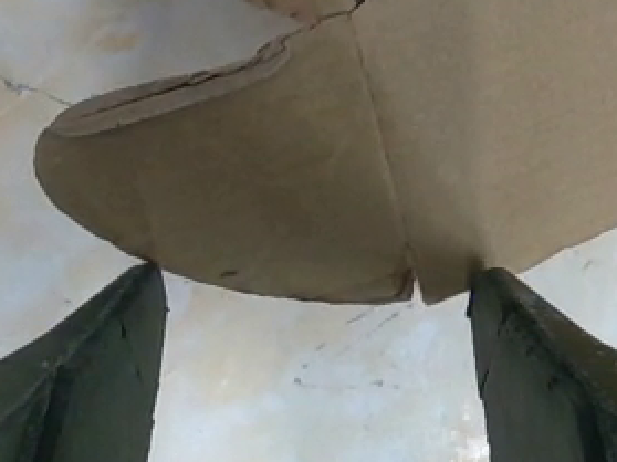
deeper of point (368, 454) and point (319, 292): point (368, 454)
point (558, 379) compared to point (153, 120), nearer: point (558, 379)
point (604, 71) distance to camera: 5.6 in
